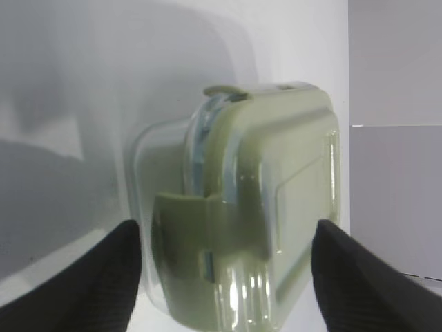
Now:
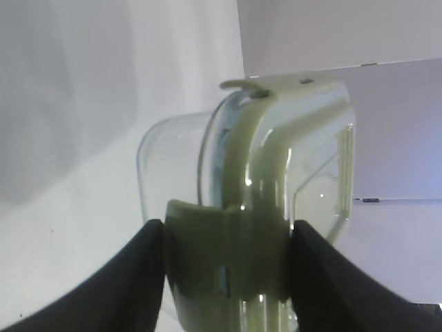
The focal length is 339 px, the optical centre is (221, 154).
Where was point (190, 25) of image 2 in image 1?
[296, 62]
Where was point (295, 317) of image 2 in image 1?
moved
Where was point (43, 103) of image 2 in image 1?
[131, 109]
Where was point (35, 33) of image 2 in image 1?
[136, 39]
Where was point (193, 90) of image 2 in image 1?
hidden
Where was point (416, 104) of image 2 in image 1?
out of view
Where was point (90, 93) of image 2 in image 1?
[180, 109]
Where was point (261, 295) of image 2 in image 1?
moved
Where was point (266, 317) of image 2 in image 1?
moved
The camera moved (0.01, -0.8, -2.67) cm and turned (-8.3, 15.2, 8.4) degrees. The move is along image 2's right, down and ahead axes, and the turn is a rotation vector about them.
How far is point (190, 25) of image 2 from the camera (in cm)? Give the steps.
In image 1: (296, 62)
Lens distortion: small
Without the rotation = (296, 62) rotated by (8.3, -15.2, -8.4) degrees = (188, 5)
Parallax in y = 5 − 25 = -20 px
Pixels from centre = 5 − 154 = -149 px
Depth = (focal length × move down − pixels from centre × move ahead) / parallax = (339 × (-0.8) − (-149) × (-2.67)) / (-20) = (-271.2 − 397.83) / (-20) = -669.03 / (-20) = 33.5 cm
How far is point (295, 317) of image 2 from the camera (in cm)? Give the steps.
In image 1: it moved, so can't triangulate
Depth ≈ 10.9 cm
